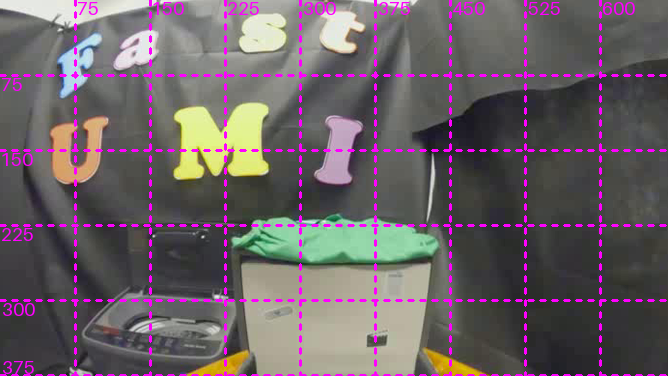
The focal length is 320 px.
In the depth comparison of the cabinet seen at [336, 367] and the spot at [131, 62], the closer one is the cabinet seen at [336, 367].
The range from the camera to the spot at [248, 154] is 115 cm.
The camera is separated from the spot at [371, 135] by 128 cm.
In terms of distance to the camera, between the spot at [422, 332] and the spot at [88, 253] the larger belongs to the spot at [88, 253].
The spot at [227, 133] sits 113 cm from the camera.
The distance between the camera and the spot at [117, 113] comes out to 105 cm.
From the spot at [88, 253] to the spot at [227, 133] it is 85 cm.
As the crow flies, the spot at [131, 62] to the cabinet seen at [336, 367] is 146 cm.
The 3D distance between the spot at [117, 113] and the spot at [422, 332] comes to 138 cm.
